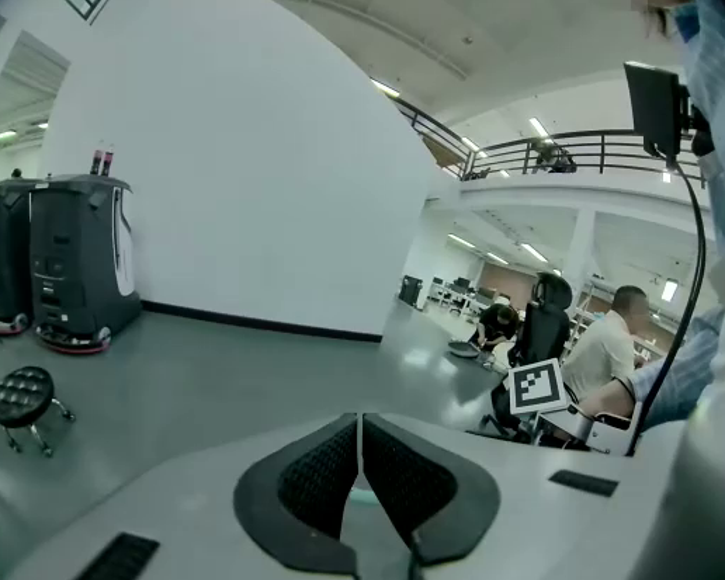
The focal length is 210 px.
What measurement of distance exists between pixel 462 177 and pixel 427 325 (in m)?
2.933

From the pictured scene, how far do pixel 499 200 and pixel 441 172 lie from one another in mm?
1127

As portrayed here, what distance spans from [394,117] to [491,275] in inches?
241.29

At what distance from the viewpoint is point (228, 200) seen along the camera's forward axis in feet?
4.625

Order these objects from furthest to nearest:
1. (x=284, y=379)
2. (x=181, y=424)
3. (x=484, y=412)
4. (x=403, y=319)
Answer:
(x=403, y=319), (x=484, y=412), (x=284, y=379), (x=181, y=424)

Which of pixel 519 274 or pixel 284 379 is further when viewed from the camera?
pixel 519 274

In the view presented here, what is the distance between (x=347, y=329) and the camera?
82.27 inches

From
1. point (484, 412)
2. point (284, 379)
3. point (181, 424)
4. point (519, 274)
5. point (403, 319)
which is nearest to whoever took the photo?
point (181, 424)

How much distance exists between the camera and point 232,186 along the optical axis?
1393 millimetres

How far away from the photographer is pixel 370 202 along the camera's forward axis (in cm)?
180.7

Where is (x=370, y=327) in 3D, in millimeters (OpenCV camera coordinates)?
(82, 394, 2178)

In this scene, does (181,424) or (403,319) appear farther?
(403,319)

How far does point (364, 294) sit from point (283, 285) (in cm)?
76.3

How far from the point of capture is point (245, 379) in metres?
1.124

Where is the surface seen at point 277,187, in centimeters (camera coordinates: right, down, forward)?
(-64.9, -80.9, 151.6)

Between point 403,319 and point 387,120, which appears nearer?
point 387,120

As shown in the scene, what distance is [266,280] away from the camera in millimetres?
1683

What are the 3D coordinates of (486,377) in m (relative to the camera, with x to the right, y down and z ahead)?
(1.466, 0.992, 2.166)

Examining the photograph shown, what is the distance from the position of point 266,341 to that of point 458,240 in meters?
5.737

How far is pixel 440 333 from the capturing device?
327.8cm

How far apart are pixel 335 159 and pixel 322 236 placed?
64.6 cm

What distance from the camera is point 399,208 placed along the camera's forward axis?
1.914 m

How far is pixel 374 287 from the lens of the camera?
2.060 m
